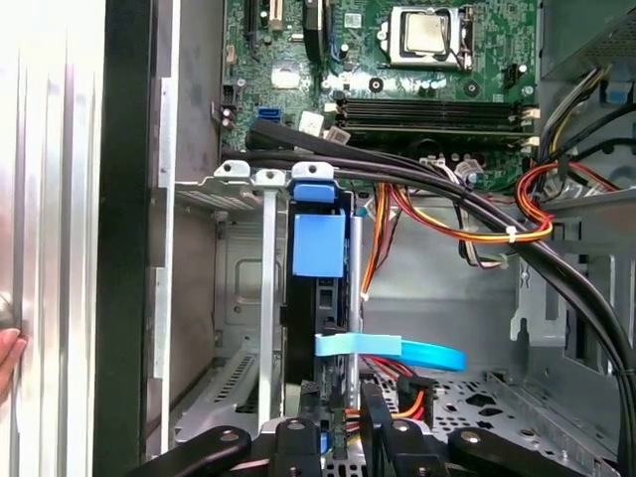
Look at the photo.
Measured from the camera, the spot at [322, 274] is 165 mm away.
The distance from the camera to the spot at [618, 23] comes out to 235 mm.
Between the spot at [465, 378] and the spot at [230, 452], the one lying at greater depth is the spot at [465, 378].
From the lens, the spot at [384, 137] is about 281 mm away.
